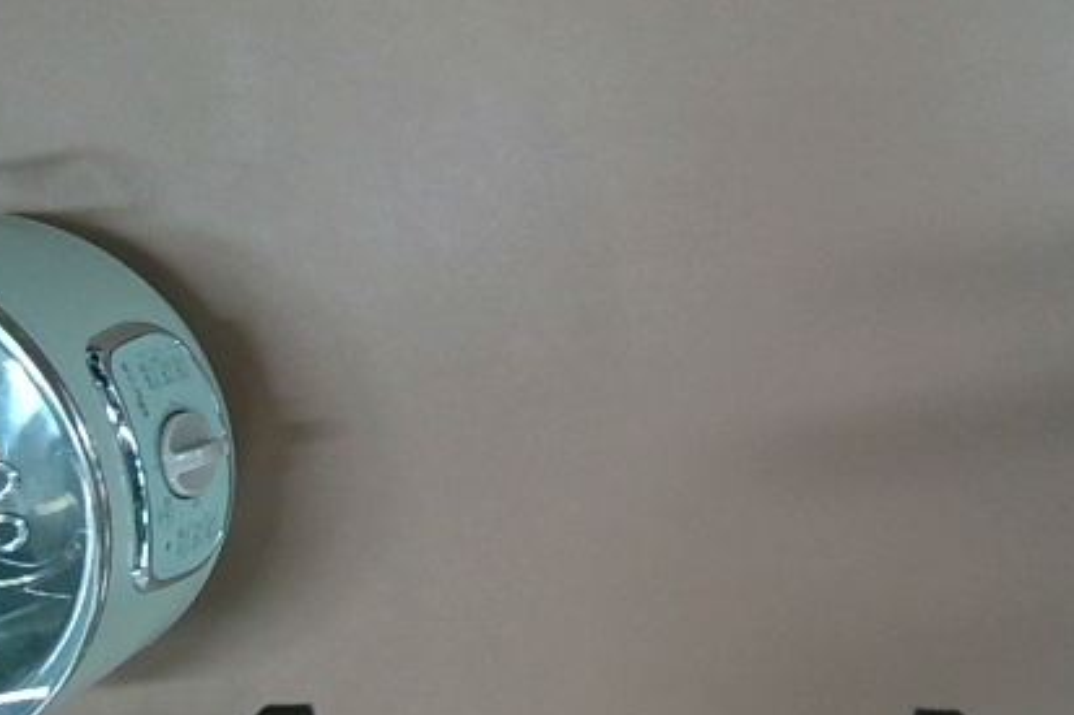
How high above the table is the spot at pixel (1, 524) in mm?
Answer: approximately 57 millimeters
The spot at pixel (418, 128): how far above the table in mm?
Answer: approximately 0 millimeters
